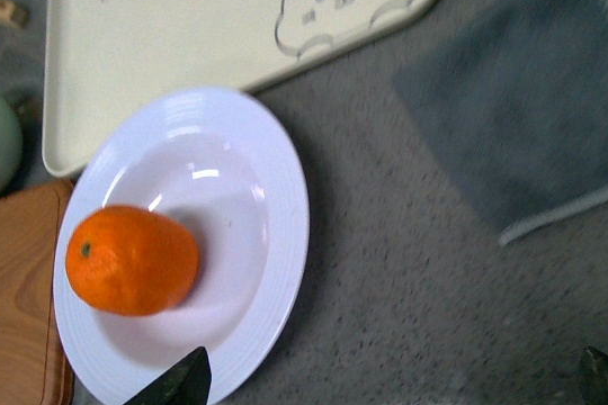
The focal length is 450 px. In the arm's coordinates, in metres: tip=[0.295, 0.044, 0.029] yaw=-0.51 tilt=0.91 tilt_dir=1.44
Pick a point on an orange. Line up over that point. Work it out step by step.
Orange: pixel (132, 261)
Going straight down, the gripper lands at: (484, 382)
Error right in the picture ≈ -0.186 m
Error up in the picture ≈ 0.066 m
Picture right, in the arm's axes = (cos(yaw), sin(yaw)) = (cos(-0.51), sin(-0.51)) = (0.873, -0.488)
Picture up, in the arm's axes = (-sin(yaw), cos(yaw)) = (0.488, 0.873)
Move = error right · picture right + error up · picture up = -0.186 · (0.873, -0.488) + 0.066 · (0.488, 0.873) = (-0.130, 0.148) m
Goal = tip + move = (0.295, 0.044) + (-0.130, 0.148) = (0.165, 0.192) m
Length of the move = √((-0.130)² + 0.148²) = 0.197 m
Lined up before moving (within 0.02 m)? 0.197 ≥ 0.02, so no
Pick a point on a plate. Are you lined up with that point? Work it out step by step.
Plate: pixel (275, 208)
Going straight down, the gripper lands at: (484, 382)
Error right in the picture ≈ -0.111 m
Error up in the picture ≈ 0.100 m
Picture right, in the arm's axes = (cos(yaw), sin(yaw)) = (cos(-0.51), sin(-0.51)) = (0.873, -0.488)
Picture up, in the arm's axes = (-sin(yaw), cos(yaw)) = (0.488, 0.873)
Move = error right · picture right + error up · picture up = -0.111 · (0.873, -0.488) + 0.100 · (0.488, 0.873) = (-0.048, 0.141) m
Goal = tip + move = (0.295, 0.044) + (-0.048, 0.141) = (0.247, 0.185) m
Length of the move = √((-0.048)² + 0.141²) = 0.149 m
Lined up (within 0.02 m)? 0.149 ≥ 0.02, so no
